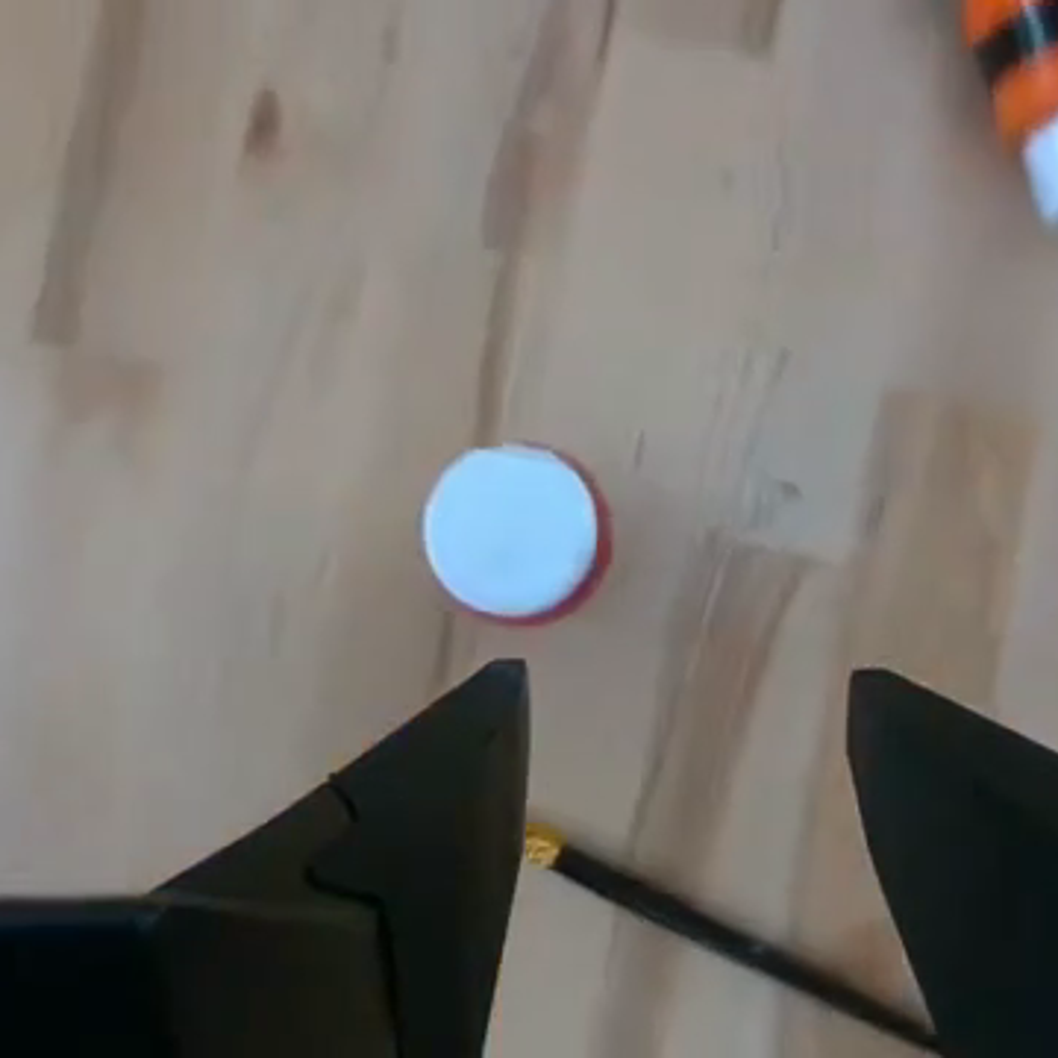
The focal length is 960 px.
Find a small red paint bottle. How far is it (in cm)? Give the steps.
Position in the image: (515, 536)
Endpoints: (515, 445), (515, 624)
Size in pixels = 624 − 445 = 179 px
Real size ≈ 2.8 cm
Distance = focal length × real size ÷ size in pixels = 960 × 2.8 ÷ 179 = 15.0 cm
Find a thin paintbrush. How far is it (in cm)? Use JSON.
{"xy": [750, 956], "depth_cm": 24.1}
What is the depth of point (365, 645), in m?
0.24
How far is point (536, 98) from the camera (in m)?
0.25
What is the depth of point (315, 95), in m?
0.24
